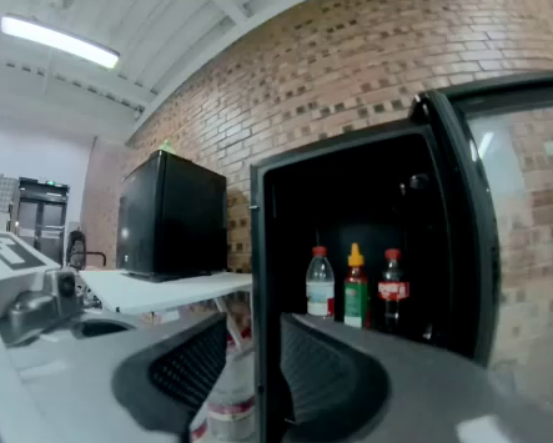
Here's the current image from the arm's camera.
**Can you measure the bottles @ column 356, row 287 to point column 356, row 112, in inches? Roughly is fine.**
26

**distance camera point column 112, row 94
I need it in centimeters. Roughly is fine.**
173

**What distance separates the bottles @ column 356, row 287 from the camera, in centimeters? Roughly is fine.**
37

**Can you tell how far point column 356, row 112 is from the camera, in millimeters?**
687

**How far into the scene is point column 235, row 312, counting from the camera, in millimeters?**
844

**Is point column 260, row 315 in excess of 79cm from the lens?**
No

